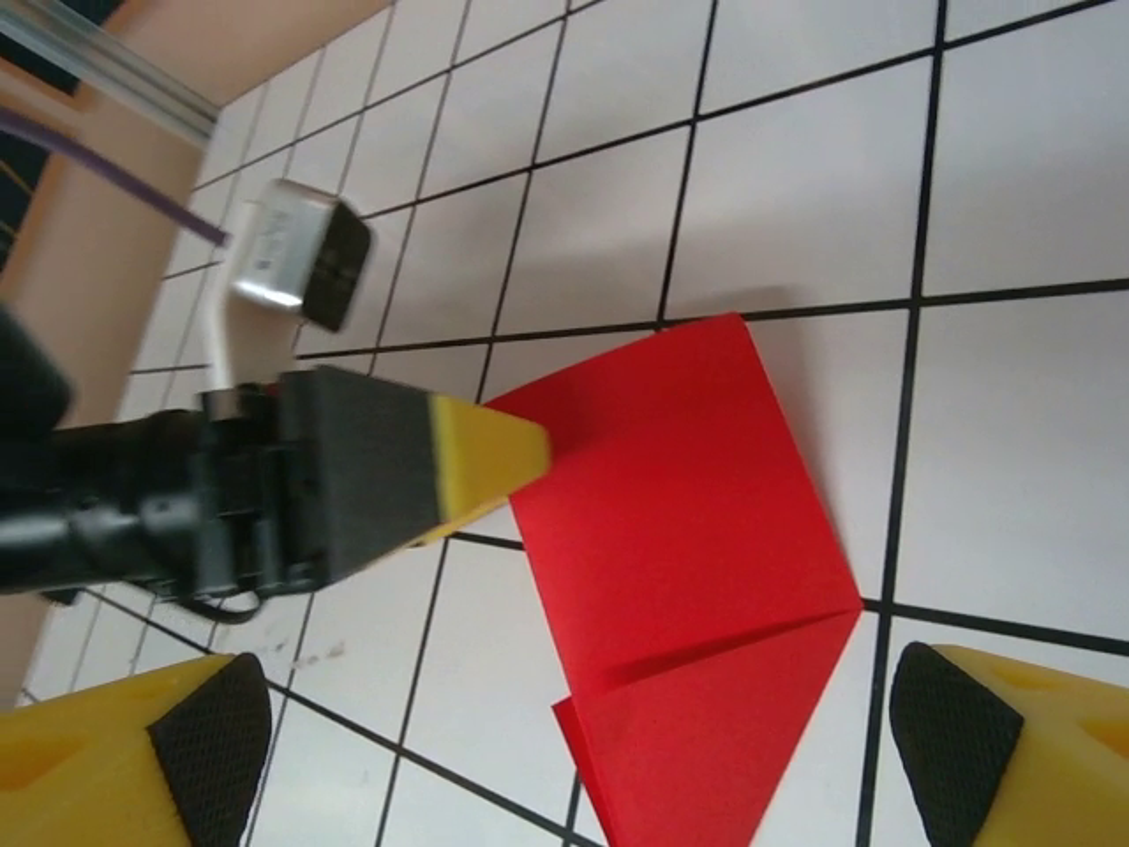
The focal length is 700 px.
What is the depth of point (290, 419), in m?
0.195
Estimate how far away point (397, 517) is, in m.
0.189
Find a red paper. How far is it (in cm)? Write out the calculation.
Pixel: (699, 595)
Edges: (597, 359), (765, 807)
Size in the image = sqrt((765 - 597)**2 + (807 - 359)**2) = 478 px
True size ~ 15.7 cm
Depth = focal length * true size / size in the image = 700 * 15.7 / 478 = 23.0 cm
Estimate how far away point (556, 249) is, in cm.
34.6
